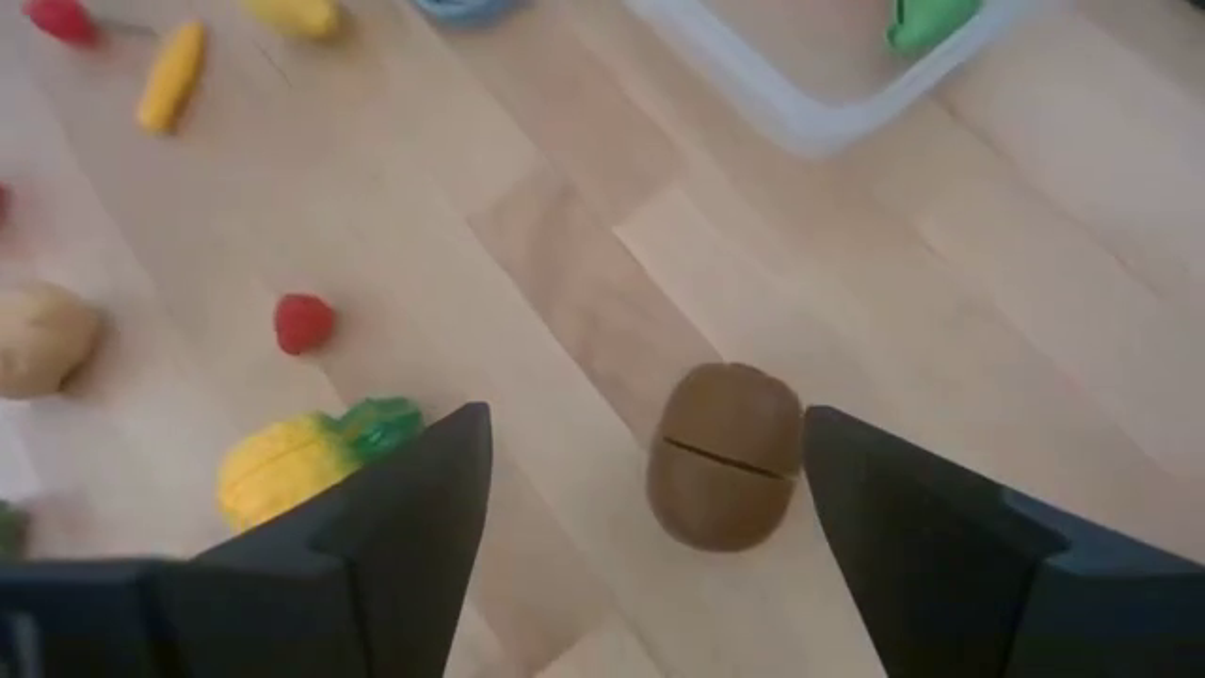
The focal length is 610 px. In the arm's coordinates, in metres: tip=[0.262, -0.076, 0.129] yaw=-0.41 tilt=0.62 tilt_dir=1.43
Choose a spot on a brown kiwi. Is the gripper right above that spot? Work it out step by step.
Brown kiwi: pixel (725, 454)
Going straight down, the gripper lands at: (687, 461)
Error right in the picture ≈ 0.012 m
Error up in the picture ≈ 0.002 m
Picture right, in the arm's axes = (cos(yaw), sin(yaw)) = (cos(-0.41), sin(-0.41)) = (0.917, -0.399)
Picture up, in the arm's axes = (-sin(yaw), cos(yaw)) = (0.399, 0.917)
Move = error right · picture right + error up · picture up = 0.012 · (0.917, -0.399) + 0.002 · (0.399, 0.917) = (0.012, -0.003) m
Target = tip + move = (0.262, -0.076) + (0.012, -0.003) = (0.274, -0.079) m
Length of the move = √(0.012² + (-0.003)²) = 0.012 m
Lined up (within 0.02 m)? 0.012 < 0.02, so yes
